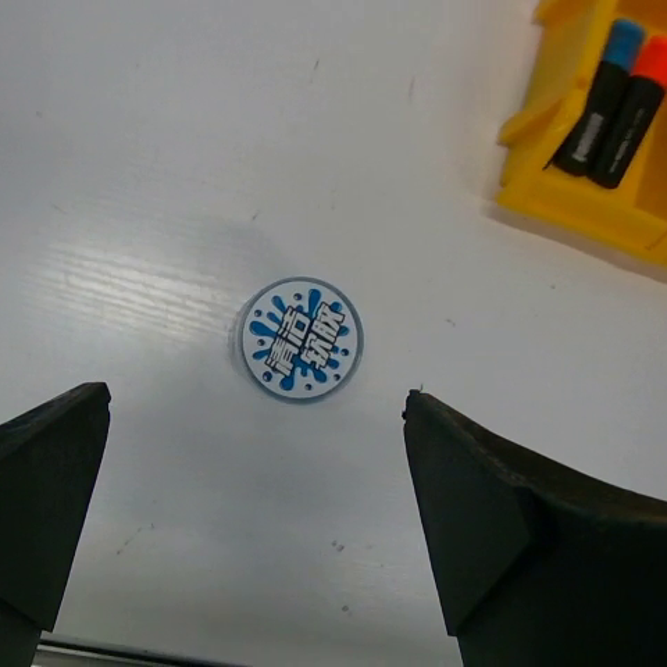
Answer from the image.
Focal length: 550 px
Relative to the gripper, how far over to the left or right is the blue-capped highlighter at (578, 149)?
7.9 inches right
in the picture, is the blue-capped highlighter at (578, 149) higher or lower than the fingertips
higher
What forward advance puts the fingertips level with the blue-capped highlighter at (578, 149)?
about 9.4 inches
